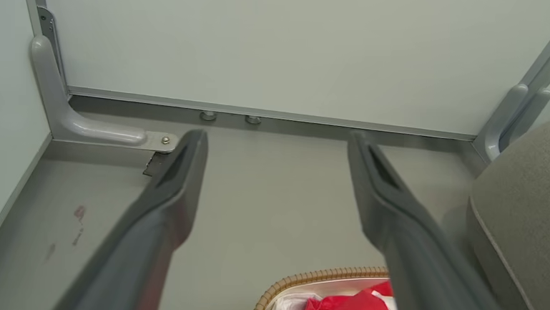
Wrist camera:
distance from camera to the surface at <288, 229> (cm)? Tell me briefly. The depth of the surface at <288, 229> is 64.2 centimetres.
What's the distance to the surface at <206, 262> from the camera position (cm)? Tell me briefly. In camera coordinates, the surface at <206, 262> has a depth of 56.8 centimetres.
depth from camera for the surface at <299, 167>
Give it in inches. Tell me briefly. In this image, the depth of the surface at <299, 167> is roughly 29.9 inches.
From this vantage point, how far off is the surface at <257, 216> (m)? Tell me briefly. Relative to the camera, the surface at <257, 216> sits at a depth of 0.648 metres.
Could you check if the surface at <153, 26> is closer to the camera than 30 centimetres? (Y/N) N
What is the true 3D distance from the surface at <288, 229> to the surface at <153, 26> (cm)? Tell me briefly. The real-world distance between the surface at <288, 229> and the surface at <153, 26> is approximately 43.6 centimetres.
